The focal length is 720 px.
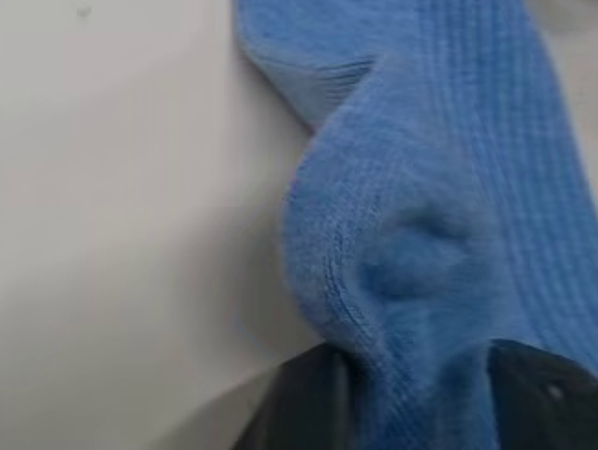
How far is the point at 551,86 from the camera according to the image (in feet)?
0.464

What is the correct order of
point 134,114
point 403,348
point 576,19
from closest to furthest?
point 403,348, point 134,114, point 576,19

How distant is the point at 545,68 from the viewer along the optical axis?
0.143 metres

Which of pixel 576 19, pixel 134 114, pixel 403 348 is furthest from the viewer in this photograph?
pixel 576 19

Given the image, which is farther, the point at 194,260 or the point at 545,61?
the point at 545,61

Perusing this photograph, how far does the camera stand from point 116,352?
10.0cm

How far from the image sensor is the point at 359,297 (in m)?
0.094

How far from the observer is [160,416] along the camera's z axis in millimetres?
97

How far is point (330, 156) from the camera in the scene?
0.102 m

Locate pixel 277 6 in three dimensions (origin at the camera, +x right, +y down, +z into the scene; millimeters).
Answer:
(-4, -41, 141)

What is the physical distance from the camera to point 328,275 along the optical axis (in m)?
0.092

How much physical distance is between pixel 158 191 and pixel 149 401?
0.034 meters

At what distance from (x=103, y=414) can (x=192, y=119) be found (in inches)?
2.08

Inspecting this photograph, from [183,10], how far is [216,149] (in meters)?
0.032

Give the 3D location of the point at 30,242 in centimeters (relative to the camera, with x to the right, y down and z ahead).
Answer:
(-3.7, 0.3, 10.4)

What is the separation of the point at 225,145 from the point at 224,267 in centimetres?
2.4

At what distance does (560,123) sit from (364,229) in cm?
6.4

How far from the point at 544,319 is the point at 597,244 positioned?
2.0 cm

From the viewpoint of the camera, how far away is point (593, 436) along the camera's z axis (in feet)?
0.227

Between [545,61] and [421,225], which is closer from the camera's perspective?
[421,225]

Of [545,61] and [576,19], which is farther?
[576,19]

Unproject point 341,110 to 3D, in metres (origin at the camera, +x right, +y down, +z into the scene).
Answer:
(0.006, -0.017, 0.111)

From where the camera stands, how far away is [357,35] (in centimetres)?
13.8
